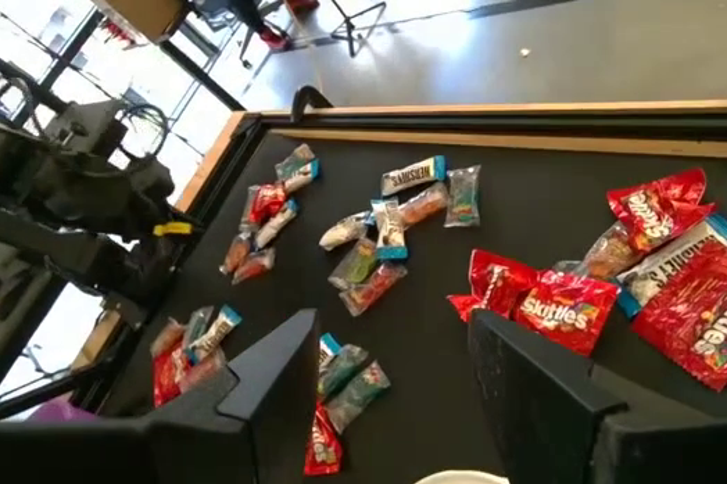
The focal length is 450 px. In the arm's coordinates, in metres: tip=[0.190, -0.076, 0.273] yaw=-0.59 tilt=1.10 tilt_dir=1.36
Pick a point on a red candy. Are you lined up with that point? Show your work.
Red candy: at (720, 305)
Where the gripper would land if lowered vertically: (623, 474)
Offset right in the image ≈ 0.090 m
Offset up in the image ≈ 0.092 m
Image right, in the arm's axes = (cos(yaw), sin(yaw)) = (cos(-0.59), sin(-0.59)) = (0.831, -0.556)
Image up, in the arm's axes = (-sin(yaw), cos(yaw)) = (0.556, 0.831)
Move = offset right * image right + offset up * image up = 0.090 * (0.831, -0.556) + 0.092 * (0.556, 0.831) = (0.126, 0.026) m
Goal = tip + move = (0.190, -0.076) + (0.126, 0.026) = (0.316, -0.050) m
Distance to move = sqrt(0.126^2 + 0.026^2) = 0.129 m
Lined up (within 0.02 m)? 0.129 >= 0.02, so no
